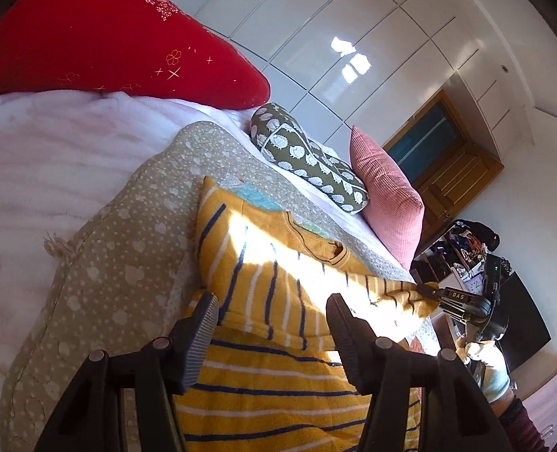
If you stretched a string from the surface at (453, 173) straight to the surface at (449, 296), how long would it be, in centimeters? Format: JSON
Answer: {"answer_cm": 309.6}
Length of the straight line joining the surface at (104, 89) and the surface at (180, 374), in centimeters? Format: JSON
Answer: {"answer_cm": 44.5}
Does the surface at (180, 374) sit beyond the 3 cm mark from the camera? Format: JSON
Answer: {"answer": true}
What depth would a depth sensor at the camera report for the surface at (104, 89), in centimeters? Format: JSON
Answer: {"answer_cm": 26.4}
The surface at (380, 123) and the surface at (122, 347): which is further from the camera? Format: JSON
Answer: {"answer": "surface at (380, 123)"}
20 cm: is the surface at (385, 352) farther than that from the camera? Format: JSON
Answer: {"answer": false}
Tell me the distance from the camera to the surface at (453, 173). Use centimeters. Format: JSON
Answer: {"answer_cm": 239.1}
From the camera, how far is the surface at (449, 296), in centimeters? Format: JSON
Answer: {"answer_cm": 25.9}
